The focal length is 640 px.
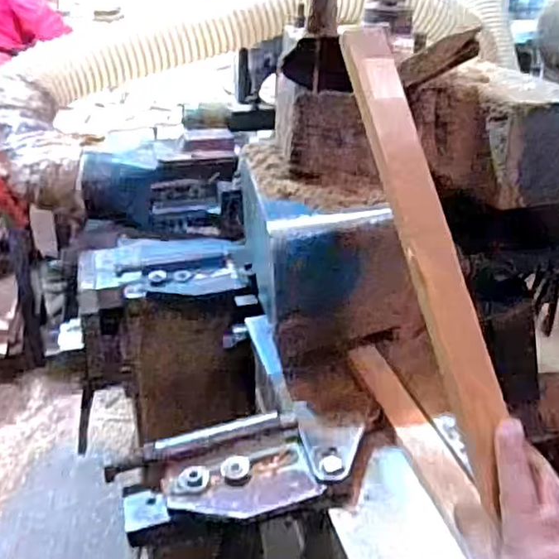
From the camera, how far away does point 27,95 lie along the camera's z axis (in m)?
1.147

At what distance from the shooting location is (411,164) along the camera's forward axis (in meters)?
0.548

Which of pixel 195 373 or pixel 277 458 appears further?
pixel 195 373

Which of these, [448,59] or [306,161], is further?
[306,161]

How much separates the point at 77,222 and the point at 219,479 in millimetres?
699

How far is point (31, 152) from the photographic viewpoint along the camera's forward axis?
1.124 meters

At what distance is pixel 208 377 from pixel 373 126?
0.620 m

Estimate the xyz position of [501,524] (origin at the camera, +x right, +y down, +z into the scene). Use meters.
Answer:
(0.168, 0.184, 0.488)

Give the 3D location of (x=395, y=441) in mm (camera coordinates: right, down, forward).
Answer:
(125, 173, 694)

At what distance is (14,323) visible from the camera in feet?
6.192

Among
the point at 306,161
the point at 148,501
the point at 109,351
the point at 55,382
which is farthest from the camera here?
the point at 55,382

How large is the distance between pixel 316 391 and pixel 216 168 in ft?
1.688

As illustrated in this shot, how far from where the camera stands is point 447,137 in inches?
31.13

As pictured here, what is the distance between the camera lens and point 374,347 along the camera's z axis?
2.675 feet

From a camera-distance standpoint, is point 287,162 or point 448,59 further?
point 287,162

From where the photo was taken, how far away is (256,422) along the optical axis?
693 mm

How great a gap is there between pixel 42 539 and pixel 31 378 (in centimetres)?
57.3

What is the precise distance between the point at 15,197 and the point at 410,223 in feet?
2.801

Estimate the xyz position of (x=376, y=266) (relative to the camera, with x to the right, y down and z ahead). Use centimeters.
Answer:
(11.4, -1.6, 73.9)

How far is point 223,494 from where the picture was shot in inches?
24.97

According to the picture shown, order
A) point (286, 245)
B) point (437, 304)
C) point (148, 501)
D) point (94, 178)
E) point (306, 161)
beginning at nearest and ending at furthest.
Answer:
point (437, 304)
point (148, 501)
point (286, 245)
point (306, 161)
point (94, 178)

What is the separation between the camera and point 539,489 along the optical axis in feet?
1.599

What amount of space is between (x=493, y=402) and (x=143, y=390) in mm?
675
